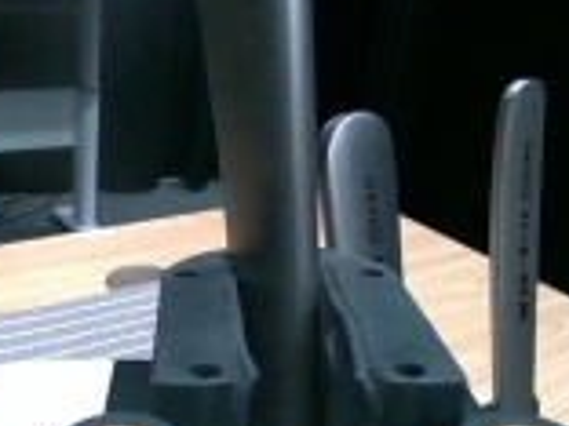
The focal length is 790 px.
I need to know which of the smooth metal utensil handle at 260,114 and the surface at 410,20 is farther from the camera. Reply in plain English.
the surface at 410,20
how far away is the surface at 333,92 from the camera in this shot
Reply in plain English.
Close to 5.0 feet.
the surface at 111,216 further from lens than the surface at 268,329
yes
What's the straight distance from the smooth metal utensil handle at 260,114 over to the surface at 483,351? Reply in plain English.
About 1.3 feet.
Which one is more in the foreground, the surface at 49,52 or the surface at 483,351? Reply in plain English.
The surface at 483,351 is nearer the lens.
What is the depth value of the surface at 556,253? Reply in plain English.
Looks like 4.6 feet.
